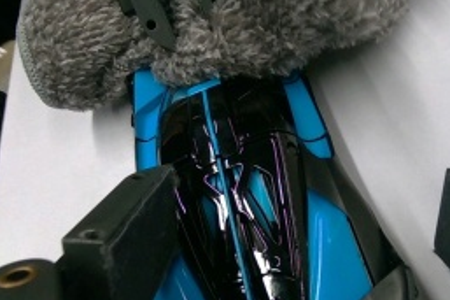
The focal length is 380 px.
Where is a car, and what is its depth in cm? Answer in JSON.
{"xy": [240, 188], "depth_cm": 9.8}
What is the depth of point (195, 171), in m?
0.113
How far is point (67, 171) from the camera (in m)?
0.168
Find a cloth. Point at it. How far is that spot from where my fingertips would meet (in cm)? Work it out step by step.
Where the fingertips would meet: at (299, 183), depth: about 11.2 cm
Cloth: at (249, 11), depth: about 12.1 cm
Ahead = object depth - fingertip depth = 12.1 - 11.2 = 0.9 cm
Right of the fingertips: about -1.5 cm
Down from the fingertips: about -5.4 cm
Total distance = sqrt(ahead^2 + right^2 + down^2) = sqrt(0.9^2 + (-1.5)^2 + (-5.4)^2) = 5.7 cm
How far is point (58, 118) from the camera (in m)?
0.188
